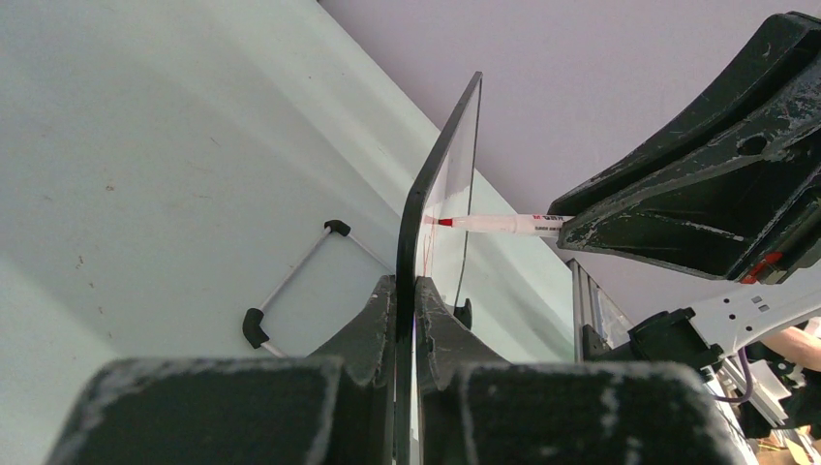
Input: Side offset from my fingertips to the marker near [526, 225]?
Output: 0.054 m right, more or less.
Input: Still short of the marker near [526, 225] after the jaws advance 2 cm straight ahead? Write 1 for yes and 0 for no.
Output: 1
